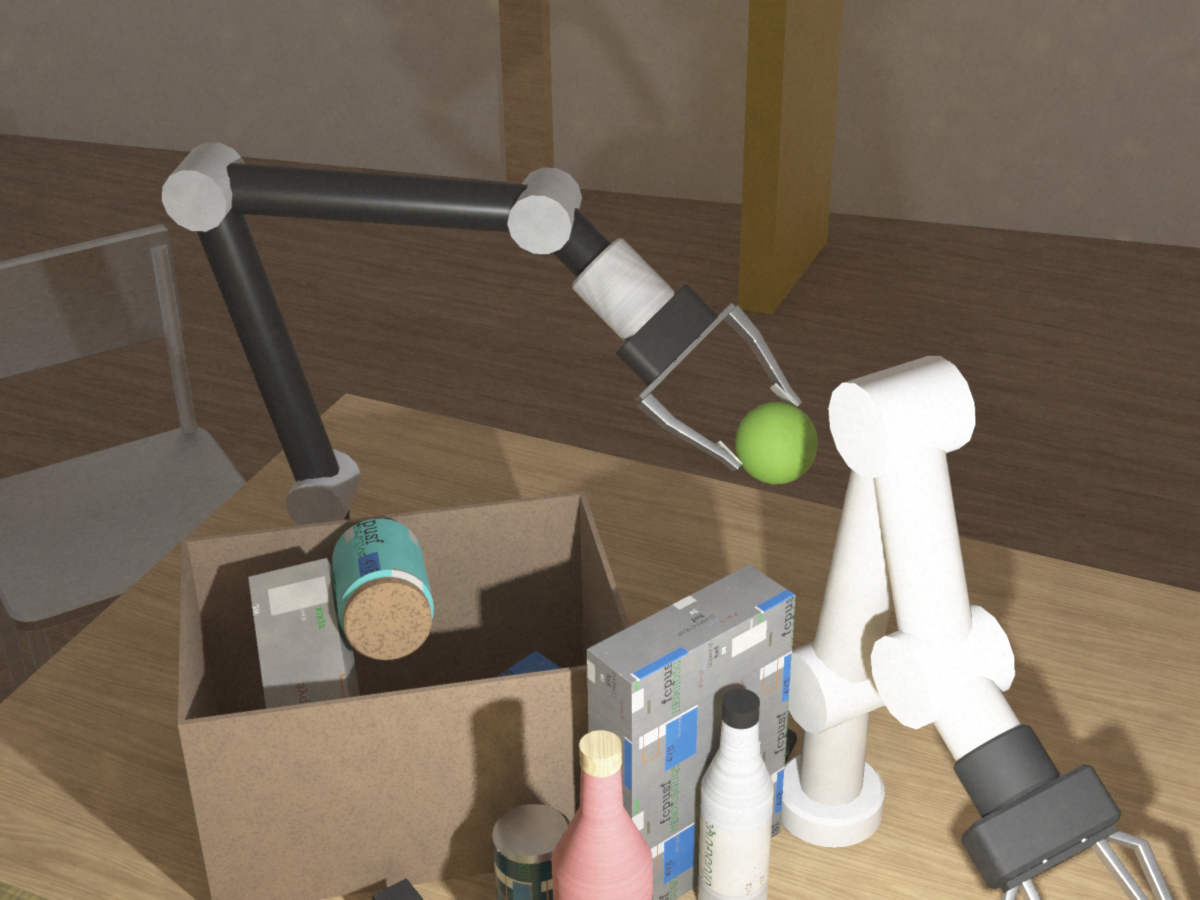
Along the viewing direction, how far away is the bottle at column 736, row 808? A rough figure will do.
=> about 5 ft
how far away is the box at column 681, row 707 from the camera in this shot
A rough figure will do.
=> about 4 ft
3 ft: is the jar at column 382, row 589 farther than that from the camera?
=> yes
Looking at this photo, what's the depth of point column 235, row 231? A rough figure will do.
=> about 5 ft
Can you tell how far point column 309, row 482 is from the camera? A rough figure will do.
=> about 6 ft
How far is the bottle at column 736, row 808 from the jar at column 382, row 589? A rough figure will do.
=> about 1 ft
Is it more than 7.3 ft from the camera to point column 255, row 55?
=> yes
